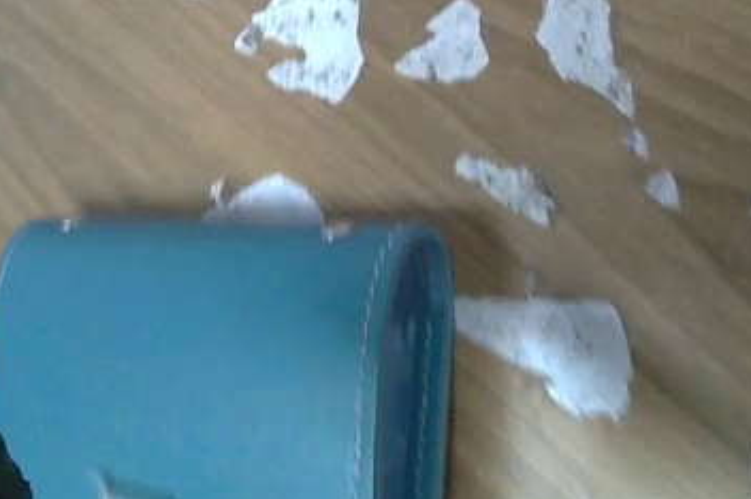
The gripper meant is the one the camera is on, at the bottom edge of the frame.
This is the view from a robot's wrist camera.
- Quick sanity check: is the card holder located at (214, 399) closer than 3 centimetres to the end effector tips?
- no
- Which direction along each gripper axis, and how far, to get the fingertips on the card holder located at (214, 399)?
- left by 3.1 centimetres; down by 2.3 centimetres; forward by 4.0 centimetres
